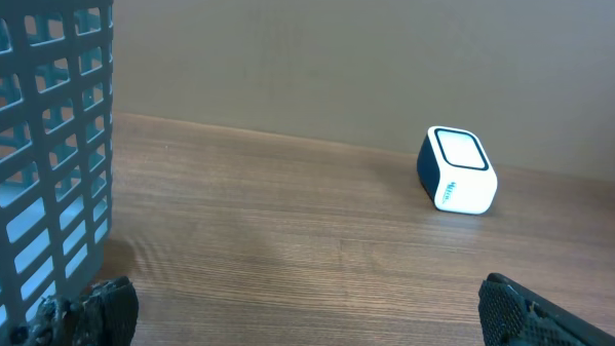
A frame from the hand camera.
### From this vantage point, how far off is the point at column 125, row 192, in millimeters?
401mm

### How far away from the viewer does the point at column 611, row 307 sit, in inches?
14.3in

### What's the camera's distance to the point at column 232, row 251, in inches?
13.6in

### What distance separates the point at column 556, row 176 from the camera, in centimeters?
67.4cm

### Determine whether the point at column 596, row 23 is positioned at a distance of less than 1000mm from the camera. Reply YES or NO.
YES

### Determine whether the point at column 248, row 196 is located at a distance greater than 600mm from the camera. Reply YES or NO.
NO

